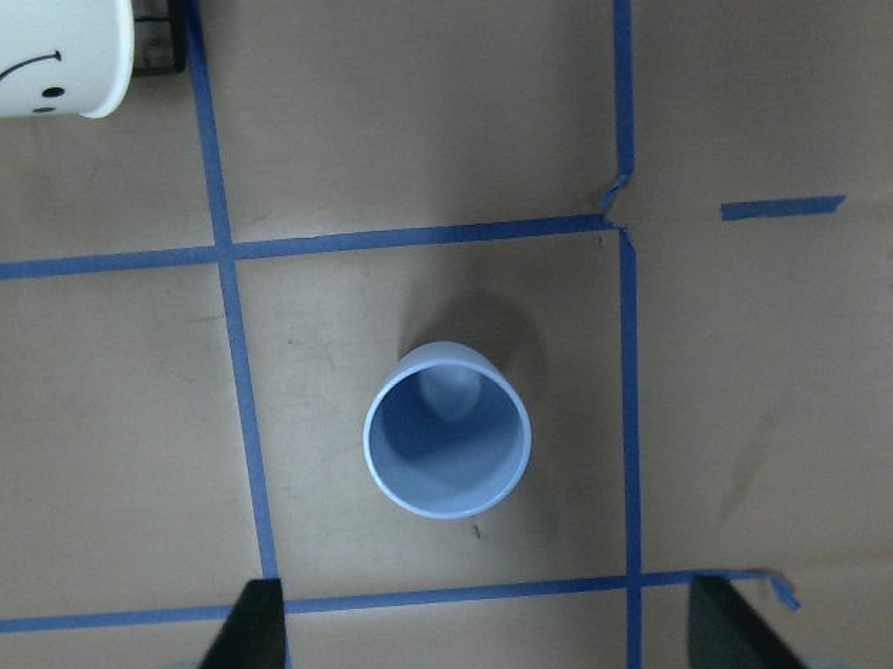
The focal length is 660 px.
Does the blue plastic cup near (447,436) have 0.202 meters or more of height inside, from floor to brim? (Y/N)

N

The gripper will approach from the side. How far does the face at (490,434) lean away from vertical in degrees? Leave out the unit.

8

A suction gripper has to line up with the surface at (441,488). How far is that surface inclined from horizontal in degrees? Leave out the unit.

85

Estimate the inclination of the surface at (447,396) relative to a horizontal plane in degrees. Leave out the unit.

2

